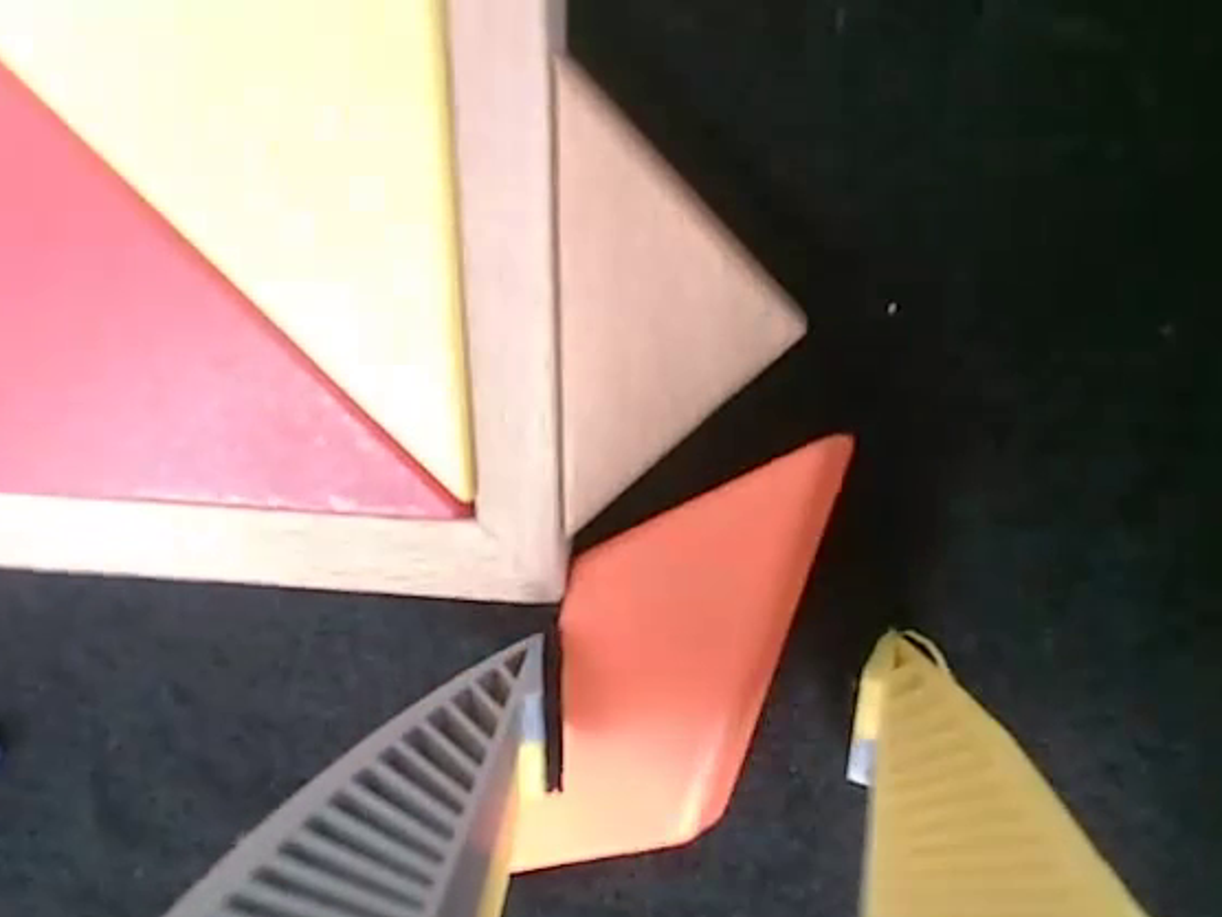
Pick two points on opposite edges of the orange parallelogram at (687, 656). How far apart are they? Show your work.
True span ≈ 2.7 cm
Endpoints: (561, 612), (770, 686)
Span in pixels = √((770 − 561)² + (686 − 612)²) = 222 px
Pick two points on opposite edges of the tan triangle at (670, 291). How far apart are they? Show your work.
True span ≈ 2.3 cm
Endpoints: (561, 295), (778, 289)
Span in pixels = √((778 − 561)² + (295 − 289)²) = 217 px
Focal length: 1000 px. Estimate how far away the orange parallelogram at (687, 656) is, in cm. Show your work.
Depth = focal length × true span ÷ span in pixels = 1000 × 2.7 ÷ 222 = 12.2 cm
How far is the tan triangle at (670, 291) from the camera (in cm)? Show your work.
Depth = focal length × true span ÷ span in pixels = 1000 × 2.3 ÷ 217 = 10.6 cm
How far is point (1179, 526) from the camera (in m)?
0.108
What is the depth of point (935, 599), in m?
0.115
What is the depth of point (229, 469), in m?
0.120
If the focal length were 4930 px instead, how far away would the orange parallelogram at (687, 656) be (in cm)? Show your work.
Depth = focal length × true span ÷ span in pixels = 4930 × 2.7 ÷ 222 = 60.0 cm
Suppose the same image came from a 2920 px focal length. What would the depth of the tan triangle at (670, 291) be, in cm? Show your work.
Depth = focal length × true span ÷ span in pixels = 2920 × 2.3 ÷ 217 = 30.9 cm
